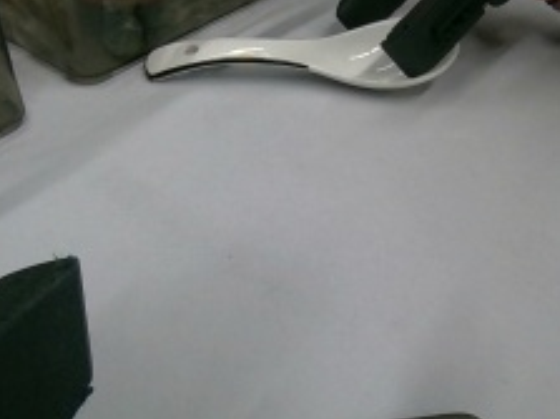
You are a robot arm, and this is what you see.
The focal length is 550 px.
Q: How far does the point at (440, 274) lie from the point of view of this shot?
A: Roughly 17.8 centimetres.
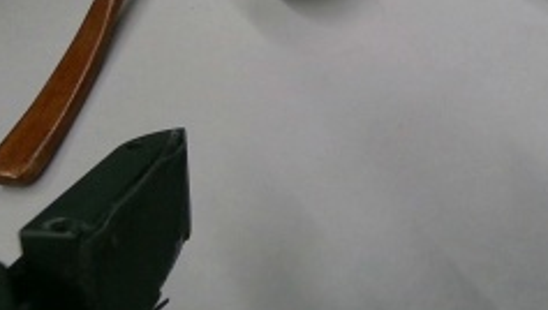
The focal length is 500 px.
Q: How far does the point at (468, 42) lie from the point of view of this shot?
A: Roughly 17.0 centimetres.
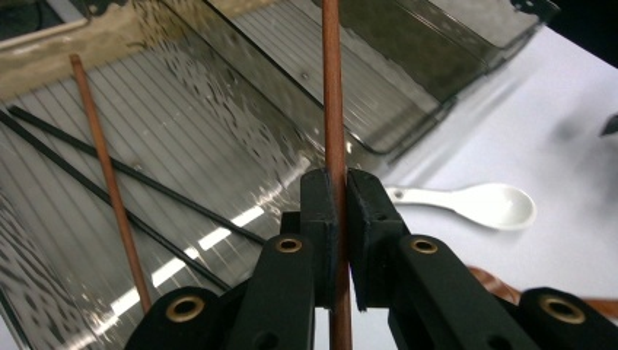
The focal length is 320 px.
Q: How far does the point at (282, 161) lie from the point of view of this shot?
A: Roughly 22.8 centimetres.
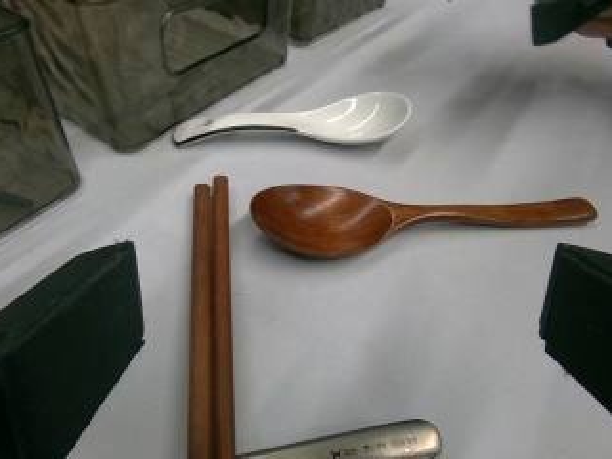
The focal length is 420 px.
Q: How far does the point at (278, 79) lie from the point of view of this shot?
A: Roughly 29.0 centimetres.
